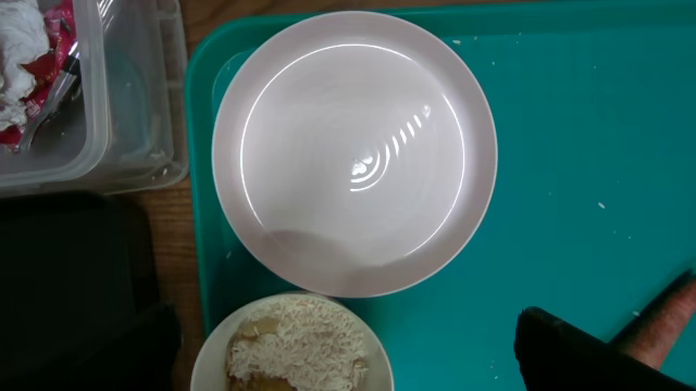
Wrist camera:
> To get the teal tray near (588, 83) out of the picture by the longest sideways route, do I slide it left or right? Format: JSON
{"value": "left"}
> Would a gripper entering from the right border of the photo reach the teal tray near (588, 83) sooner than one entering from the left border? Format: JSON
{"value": "yes"}
